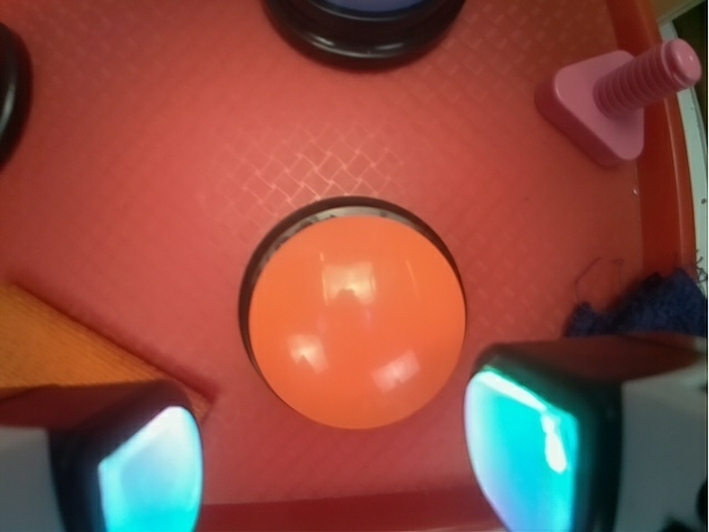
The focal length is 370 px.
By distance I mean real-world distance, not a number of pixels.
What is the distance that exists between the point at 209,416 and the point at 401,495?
0.09 metres

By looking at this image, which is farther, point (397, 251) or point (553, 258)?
point (553, 258)

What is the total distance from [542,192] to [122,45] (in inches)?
7.36

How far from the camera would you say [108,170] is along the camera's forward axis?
0.474 feet

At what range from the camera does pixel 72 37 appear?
0.462 feet

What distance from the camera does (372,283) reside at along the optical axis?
0.12 metres

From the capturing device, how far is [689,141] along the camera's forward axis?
0.16 m

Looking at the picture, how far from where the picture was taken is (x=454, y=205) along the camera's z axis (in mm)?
151

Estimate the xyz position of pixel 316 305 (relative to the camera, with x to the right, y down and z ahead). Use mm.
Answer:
(-7, 11, 118)

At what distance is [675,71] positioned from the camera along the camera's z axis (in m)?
0.11

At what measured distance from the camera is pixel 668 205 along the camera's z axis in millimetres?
146

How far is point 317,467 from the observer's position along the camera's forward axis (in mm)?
155

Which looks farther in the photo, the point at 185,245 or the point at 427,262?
the point at 185,245

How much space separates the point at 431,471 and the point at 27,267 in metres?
0.20

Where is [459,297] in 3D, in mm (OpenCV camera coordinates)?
(40, 9, 120)

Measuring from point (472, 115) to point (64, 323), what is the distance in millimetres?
186

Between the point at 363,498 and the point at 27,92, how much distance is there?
0.23 m

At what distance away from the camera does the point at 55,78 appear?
0.14m

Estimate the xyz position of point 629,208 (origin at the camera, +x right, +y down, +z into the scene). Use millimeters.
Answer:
(132, -28, 155)

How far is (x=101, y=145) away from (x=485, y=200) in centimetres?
16.1

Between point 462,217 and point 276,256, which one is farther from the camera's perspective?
point 462,217
